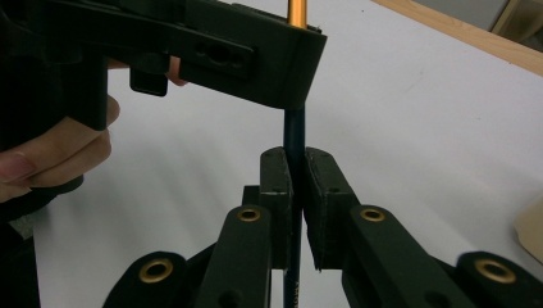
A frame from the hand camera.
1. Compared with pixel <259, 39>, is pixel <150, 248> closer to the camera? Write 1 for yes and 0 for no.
0
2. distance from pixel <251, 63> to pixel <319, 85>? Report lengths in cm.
distance from pixel <251, 63> to pixel <319, 85> is roughly 24.8 cm
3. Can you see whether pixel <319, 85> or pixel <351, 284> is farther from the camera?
Of pixel <319, 85> and pixel <351, 284>, the more remote from the camera is pixel <319, 85>.
